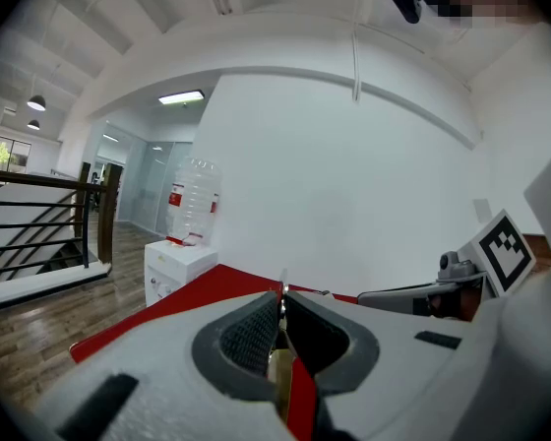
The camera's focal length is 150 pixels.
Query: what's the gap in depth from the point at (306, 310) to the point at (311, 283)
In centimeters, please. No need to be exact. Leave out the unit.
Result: 72
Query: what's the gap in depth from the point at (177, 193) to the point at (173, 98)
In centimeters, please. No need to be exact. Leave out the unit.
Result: 155
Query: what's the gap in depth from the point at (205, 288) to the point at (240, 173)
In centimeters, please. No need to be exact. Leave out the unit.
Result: 27
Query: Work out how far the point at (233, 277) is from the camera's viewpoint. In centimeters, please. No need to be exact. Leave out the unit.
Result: 76
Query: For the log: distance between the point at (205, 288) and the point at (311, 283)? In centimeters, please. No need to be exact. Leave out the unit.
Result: 56
